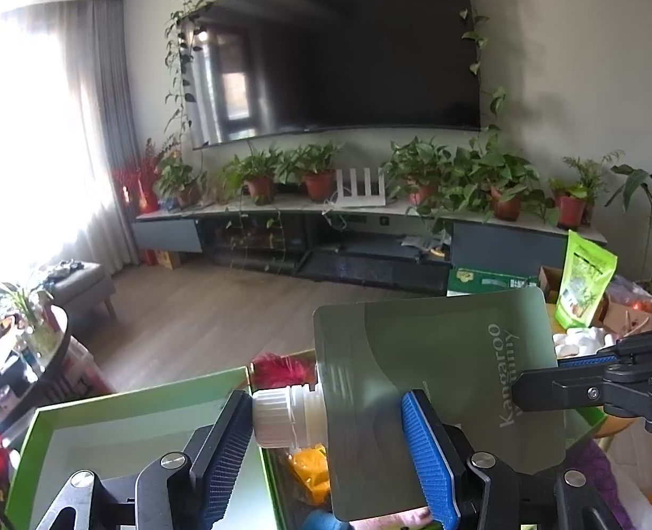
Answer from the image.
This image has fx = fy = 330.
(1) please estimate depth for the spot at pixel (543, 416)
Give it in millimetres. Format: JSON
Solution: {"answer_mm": 114}
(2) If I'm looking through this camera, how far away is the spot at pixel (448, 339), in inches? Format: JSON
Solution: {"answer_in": 5.1}
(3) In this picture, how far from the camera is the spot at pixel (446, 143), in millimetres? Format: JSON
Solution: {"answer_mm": 1325}
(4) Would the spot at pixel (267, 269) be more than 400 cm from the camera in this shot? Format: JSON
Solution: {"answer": false}
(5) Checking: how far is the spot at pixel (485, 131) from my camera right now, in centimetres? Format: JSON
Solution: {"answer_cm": 122.1}
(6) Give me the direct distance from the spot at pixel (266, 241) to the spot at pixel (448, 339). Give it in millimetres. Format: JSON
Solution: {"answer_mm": 1616}
